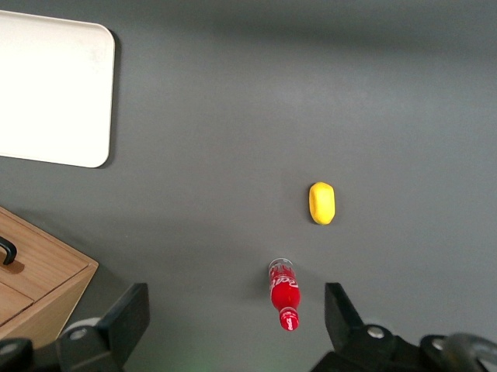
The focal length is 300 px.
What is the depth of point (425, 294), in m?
0.633
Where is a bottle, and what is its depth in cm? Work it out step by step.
Location: (285, 292)
Endpoints: (270, 295), (299, 293)
Span in the image = √((299 − 270)² + (295 − 293)²) = 29 px
Real span ≈ 4.8 cm
Distance = focal length × real span ÷ span in the image = 300 × 4.8 ÷ 29 = 49.7 cm
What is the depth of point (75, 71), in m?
0.563
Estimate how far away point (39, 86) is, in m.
0.568
